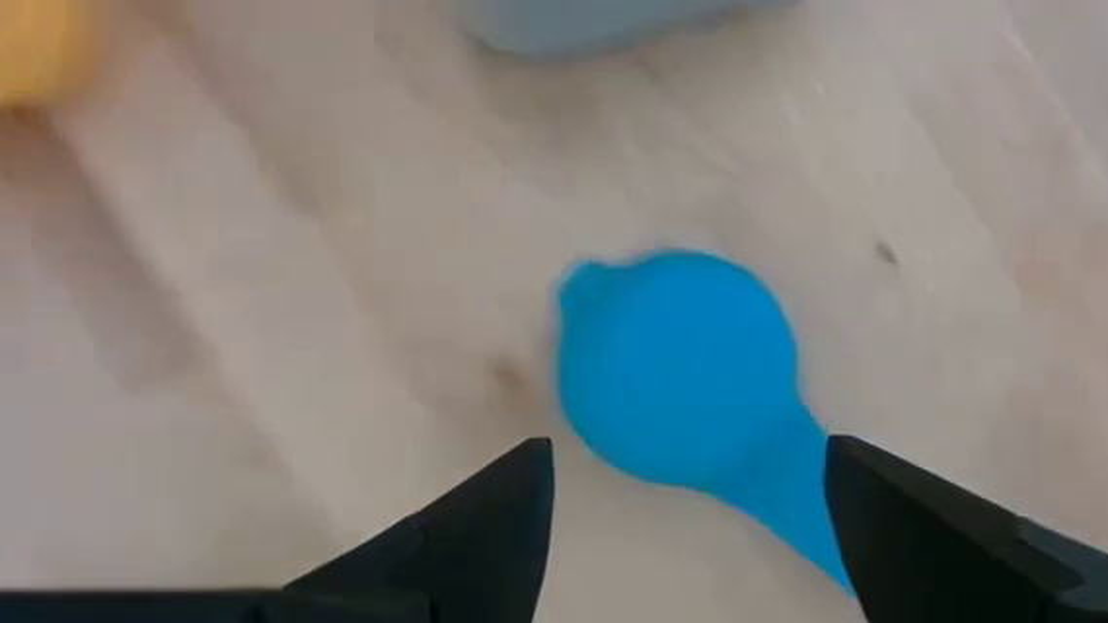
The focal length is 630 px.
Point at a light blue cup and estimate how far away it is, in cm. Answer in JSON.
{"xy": [680, 380], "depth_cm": 15.8}
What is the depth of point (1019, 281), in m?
0.211
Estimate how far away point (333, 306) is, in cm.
19.2
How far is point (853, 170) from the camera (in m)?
0.206
